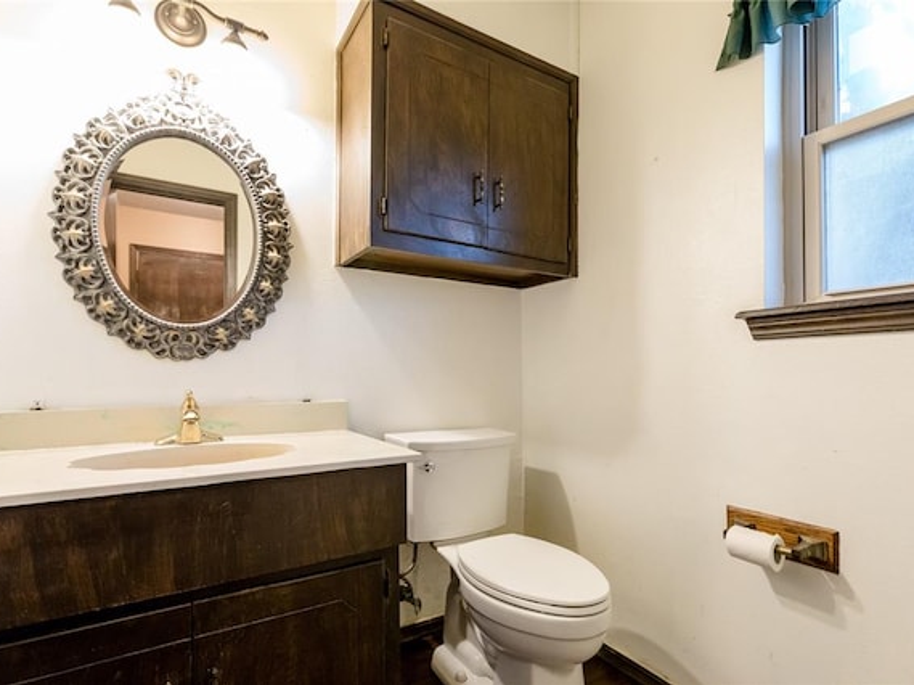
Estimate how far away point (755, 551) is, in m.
1.148
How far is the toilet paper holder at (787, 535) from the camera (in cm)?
111.7
